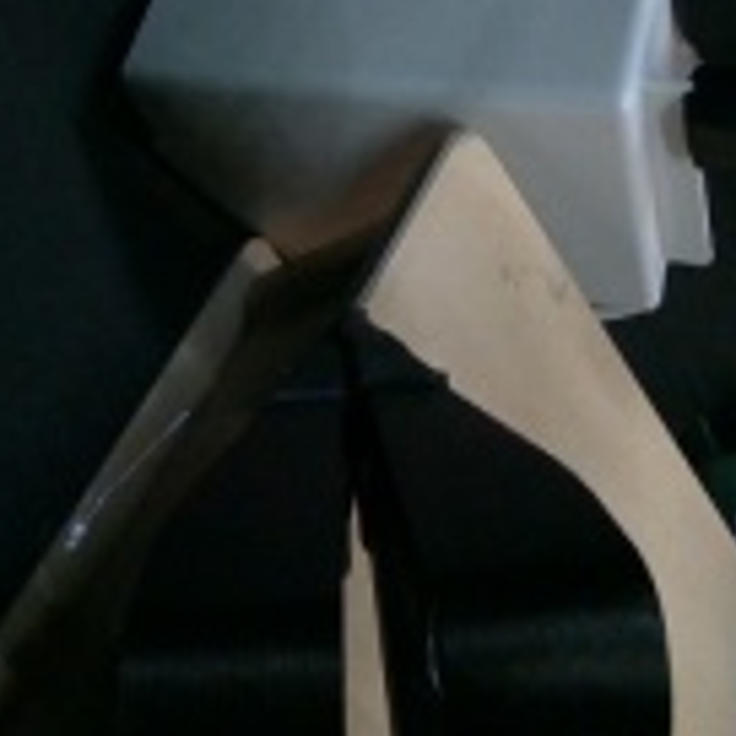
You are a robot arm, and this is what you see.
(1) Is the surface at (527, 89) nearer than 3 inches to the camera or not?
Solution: no
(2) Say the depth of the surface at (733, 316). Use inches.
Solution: Along the camera's viewing axis, the surface at (733, 316) is 15.8 inches out.
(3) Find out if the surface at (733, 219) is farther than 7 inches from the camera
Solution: yes
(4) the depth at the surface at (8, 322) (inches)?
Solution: In this image, the depth of the surface at (8, 322) is roughly 8.8 inches.
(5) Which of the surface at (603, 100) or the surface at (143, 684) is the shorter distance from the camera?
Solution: Of the two, the surface at (603, 100) and the surface at (143, 684), the one nearest the camera is the surface at (143, 684).
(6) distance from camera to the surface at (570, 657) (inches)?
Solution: The camera sees the surface at (570, 657) at a depth of 3.0 inches.
